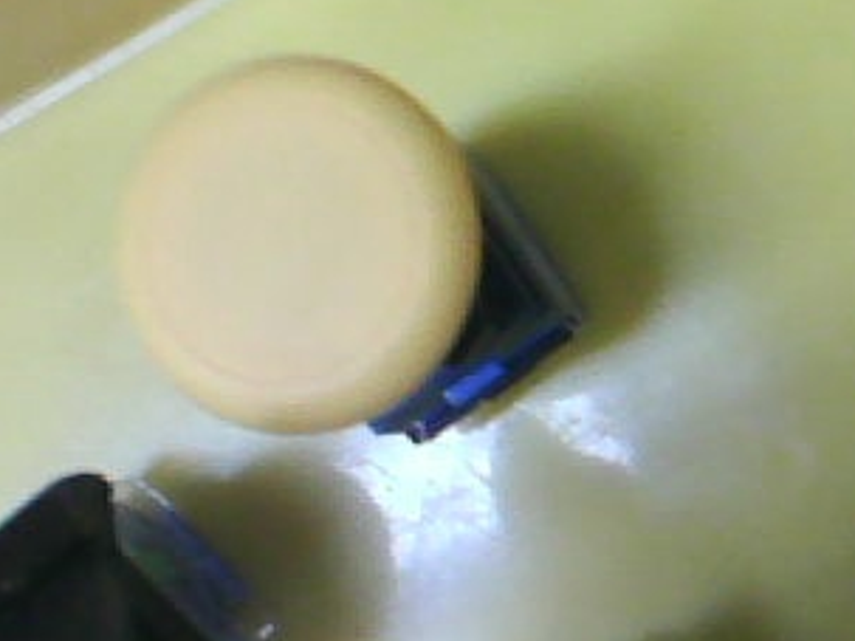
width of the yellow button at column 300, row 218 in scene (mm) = 38
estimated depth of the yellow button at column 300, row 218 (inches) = 5.6
